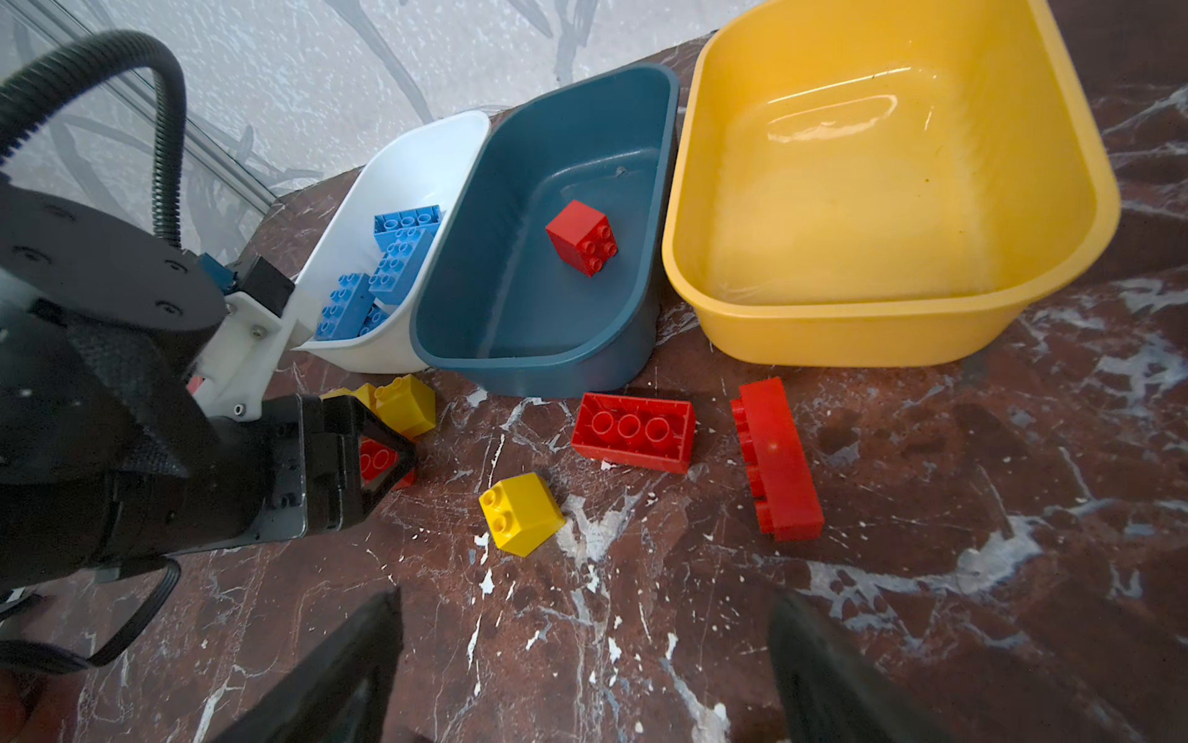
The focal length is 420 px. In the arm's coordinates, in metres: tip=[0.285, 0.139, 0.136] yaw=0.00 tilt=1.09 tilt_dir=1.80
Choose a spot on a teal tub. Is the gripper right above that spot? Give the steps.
Teal tub: at (567, 372)
Spot straight below the gripper: (691, 641)
Error right in the image ≈ -0.043 m
Error up in the image ≈ 0.118 m
Image right, in the arm's axes = (cos(yaw), sin(yaw)) = (cos(0.00), sin(0.00)) = (1.000, 0.000)
Image up, in the arm's axes = (-sin(yaw), cos(yaw)) = (0.000, 1.000)
Move = error right · image right + error up · image up = -0.043 · (1.000, 0.000) + 0.118 · (0.000, 1.000) = (-0.043, 0.118) m
New position = tip + move = (0.285, 0.139) + (-0.043, 0.118) = (0.242, 0.257) m
Distance to move = √((-0.043)² + 0.118²) = 0.126 m
Lined up (within 0.02 m)? 0.126 ≥ 0.02, so no
